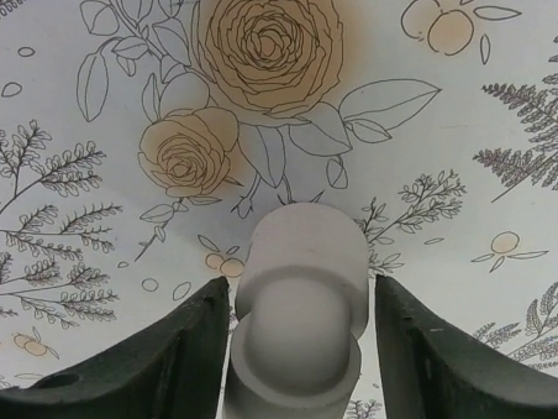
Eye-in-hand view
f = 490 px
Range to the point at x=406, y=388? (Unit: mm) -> 95 millimeters
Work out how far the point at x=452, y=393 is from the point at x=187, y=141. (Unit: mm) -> 98 millimeters
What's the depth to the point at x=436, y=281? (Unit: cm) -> 15.5 centimeters
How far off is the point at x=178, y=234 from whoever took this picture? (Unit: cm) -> 15.9 centimeters
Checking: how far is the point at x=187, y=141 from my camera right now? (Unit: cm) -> 13.9 centimeters
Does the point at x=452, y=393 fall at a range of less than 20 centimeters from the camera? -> yes
